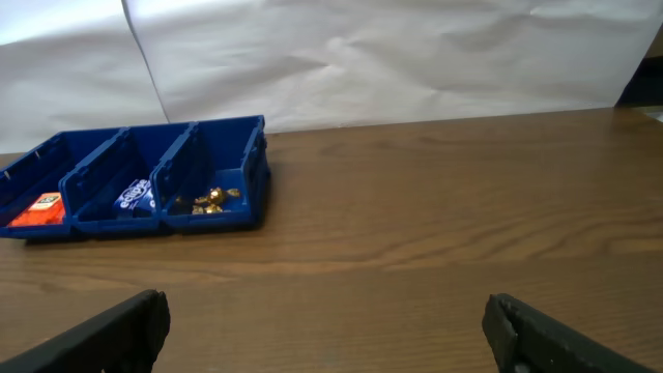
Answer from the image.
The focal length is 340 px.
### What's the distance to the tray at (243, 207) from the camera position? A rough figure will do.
370 mm

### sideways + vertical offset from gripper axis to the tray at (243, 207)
Left 98 mm, down 119 mm

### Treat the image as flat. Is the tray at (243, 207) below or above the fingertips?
Above

